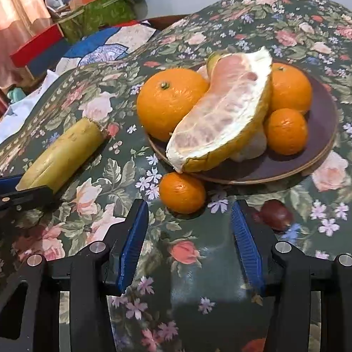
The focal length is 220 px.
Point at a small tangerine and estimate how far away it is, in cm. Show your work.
Position in the image: (182, 192)
Edge pixels: (158, 190), (206, 197)
Apparent size = √((206 - 158)² + (197 - 190)²) = 49 px
Actual size ≈ 3.4 cm
Distance from the camera = focal length × actual size / apparent size = 220 × 3.4 / 49 = 15.3 cm
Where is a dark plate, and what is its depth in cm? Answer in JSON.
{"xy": [325, 144], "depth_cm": 15.1}
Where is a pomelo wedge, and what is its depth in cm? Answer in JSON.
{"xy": [223, 119], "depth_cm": 13.5}
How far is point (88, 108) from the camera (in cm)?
25.4
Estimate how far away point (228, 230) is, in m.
0.145
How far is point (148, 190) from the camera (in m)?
0.182
